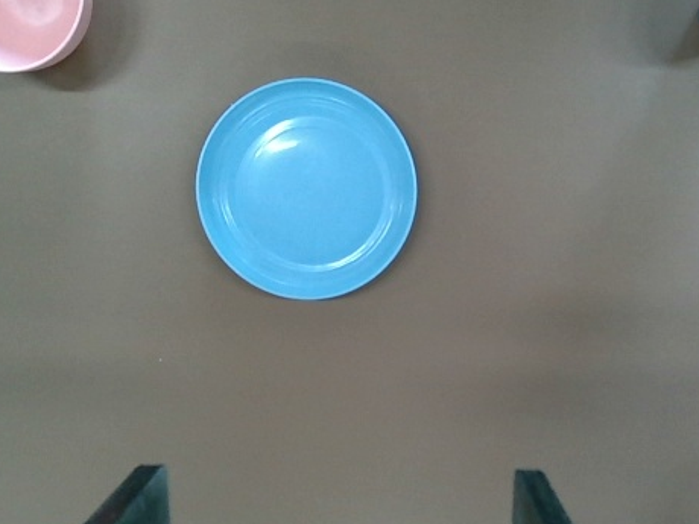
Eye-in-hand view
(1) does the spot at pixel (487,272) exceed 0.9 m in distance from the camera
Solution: no
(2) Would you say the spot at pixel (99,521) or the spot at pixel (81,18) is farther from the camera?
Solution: the spot at pixel (81,18)
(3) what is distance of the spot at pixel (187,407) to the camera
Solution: 0.593 m
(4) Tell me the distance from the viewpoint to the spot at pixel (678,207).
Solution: 0.542 m
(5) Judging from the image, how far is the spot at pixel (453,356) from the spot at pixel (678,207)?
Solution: 0.259 m
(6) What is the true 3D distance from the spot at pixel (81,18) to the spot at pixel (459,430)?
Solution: 0.506 m
